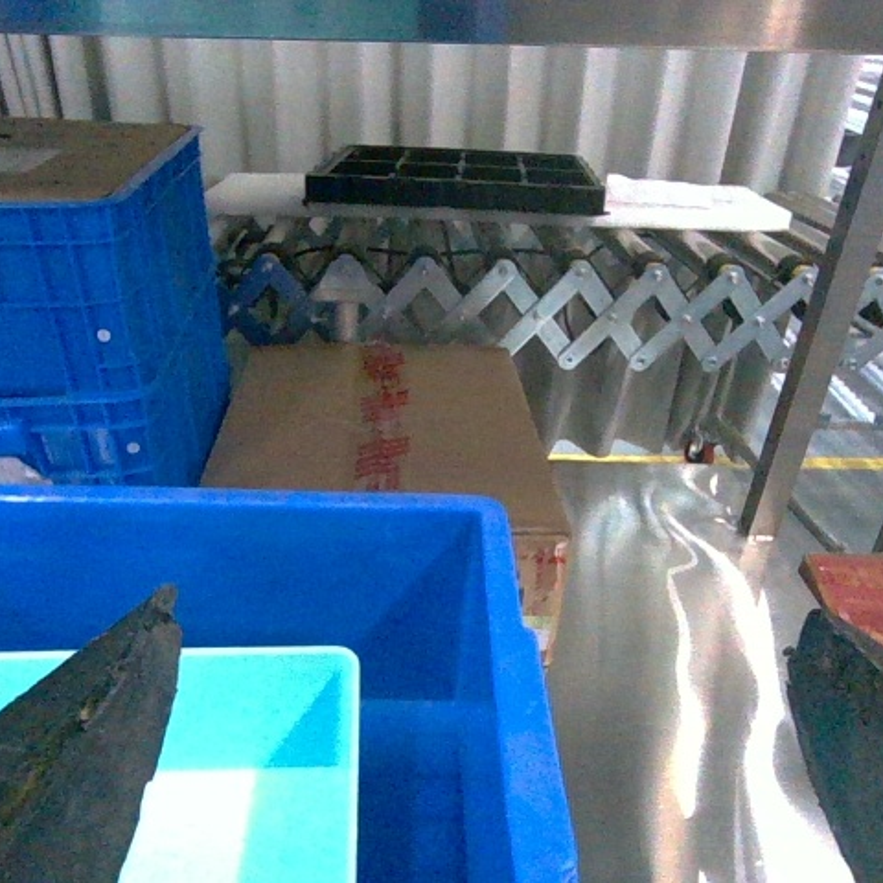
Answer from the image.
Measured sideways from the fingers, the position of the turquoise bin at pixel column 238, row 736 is 0.123 metres left.
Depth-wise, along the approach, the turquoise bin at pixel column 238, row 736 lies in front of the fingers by 0.232 metres.
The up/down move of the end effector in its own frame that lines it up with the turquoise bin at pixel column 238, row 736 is 0.312 metres down.
